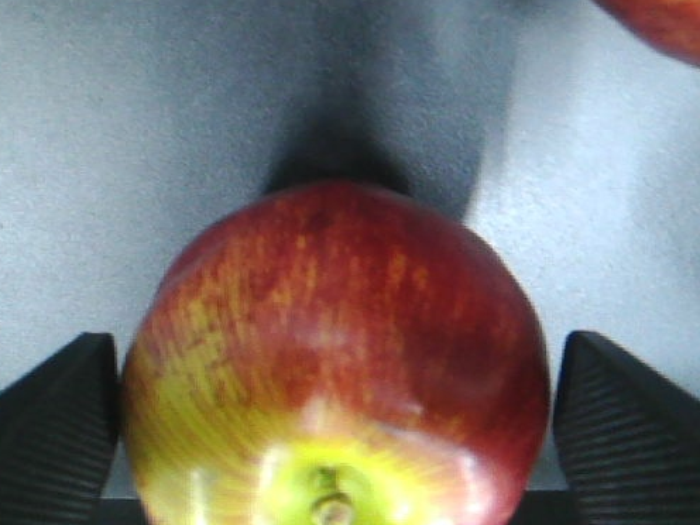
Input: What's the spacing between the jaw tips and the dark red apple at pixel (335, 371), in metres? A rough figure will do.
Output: 0.03
